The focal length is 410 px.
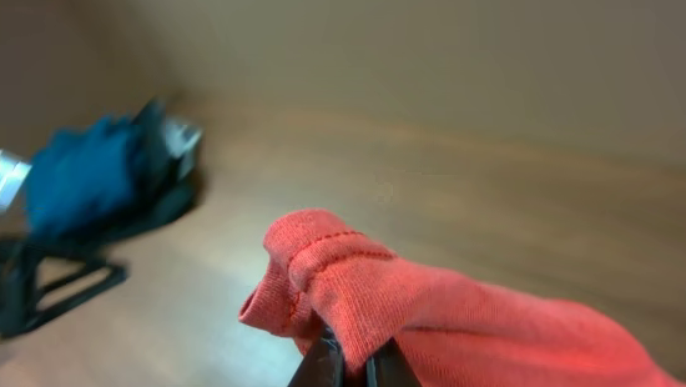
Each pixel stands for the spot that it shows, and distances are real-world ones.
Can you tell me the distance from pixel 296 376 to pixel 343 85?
27.57 inches

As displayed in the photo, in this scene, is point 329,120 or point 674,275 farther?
point 329,120

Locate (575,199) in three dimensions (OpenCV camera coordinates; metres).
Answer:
(0.314, 0.008, 0.528)

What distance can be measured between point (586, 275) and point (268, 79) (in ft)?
2.164

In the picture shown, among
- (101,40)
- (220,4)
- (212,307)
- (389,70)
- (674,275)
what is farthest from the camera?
(101,40)

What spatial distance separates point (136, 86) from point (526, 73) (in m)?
0.936

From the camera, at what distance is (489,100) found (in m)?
0.588

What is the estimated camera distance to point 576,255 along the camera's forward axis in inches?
18.61

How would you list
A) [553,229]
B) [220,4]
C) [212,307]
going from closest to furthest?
[553,229]
[212,307]
[220,4]

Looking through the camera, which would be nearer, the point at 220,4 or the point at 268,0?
the point at 268,0

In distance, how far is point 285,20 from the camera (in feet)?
2.251

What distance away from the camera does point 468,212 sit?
1.834 feet

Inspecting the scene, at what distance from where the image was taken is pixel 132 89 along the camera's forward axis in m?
1.038

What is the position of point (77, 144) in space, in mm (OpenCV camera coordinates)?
(-473, -88, 740)

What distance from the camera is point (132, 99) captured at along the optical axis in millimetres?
1044

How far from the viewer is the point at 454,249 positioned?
523 mm

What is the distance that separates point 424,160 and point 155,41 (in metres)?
0.703

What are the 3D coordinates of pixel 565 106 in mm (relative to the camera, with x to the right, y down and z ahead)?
(302, -117, 531)

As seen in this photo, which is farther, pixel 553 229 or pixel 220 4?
pixel 220 4

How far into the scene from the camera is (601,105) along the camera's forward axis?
50.2 cm

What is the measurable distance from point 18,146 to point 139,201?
39.5 centimetres

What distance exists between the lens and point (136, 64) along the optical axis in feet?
3.449

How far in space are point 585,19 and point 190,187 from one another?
665mm
